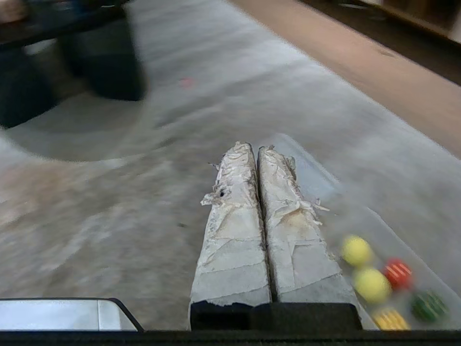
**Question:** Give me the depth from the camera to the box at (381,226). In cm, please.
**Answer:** about 77.9cm

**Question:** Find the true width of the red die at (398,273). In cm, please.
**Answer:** about 5.1cm

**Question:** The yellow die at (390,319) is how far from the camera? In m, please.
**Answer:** about 0.597m

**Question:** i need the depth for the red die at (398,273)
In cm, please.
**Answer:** about 65.1cm

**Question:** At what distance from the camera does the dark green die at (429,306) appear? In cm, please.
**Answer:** about 60.8cm

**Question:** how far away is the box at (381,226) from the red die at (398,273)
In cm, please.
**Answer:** about 15.3cm

